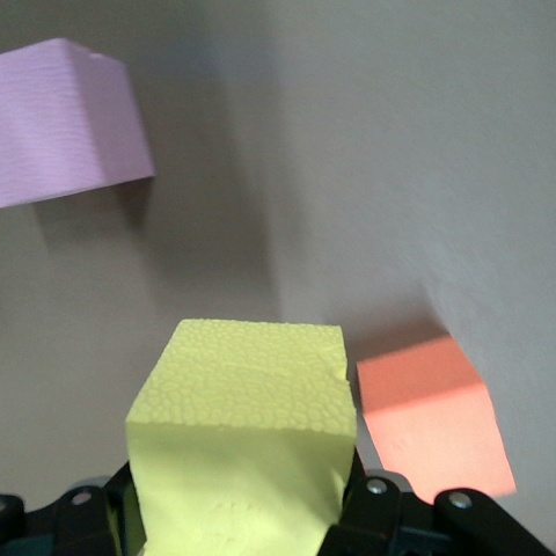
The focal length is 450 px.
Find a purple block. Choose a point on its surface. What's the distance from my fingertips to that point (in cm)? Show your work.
Where the fingertips would meet: at (251, 443), depth ≈ 16.4 cm
Purple block: at (44, 118), depth ≈ 18.5 cm
Ahead = object depth − fingertip depth = 18.5 − 16.4 = 2.1 cm
Right of the fingertips ≈ -8.8 cm
Down from the fingertips ≈ -12.7 cm
Distance = √(ahead² + right² + down²) = √(2.1² + (-8.8)² + (-12.7)²) = 15.6 cm
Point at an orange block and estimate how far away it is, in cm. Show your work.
Location: (429, 411)
Opposite edges: (375, 444), (492, 410)
Size in pixels = √((492 − 375)² + (444 − 410)²) = 122 px
Physical size ≈ 5.8 cm
Depth = focal length × physical size / size in pixels = 450 × 5.8 / 122 = 21.4 cm
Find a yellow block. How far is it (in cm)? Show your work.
Location: (240, 422)
Opposite edges: (127, 437), (355, 437)
Size in pixels = 355 − 127 = 228 px
Physical size ≈ 5.7 cm
Depth = focal length × physical size / size in pixels = 450 × 5.7 / 228 = 11.2 cm
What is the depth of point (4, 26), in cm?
23.9
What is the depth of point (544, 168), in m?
0.233
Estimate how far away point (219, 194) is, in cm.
25.2
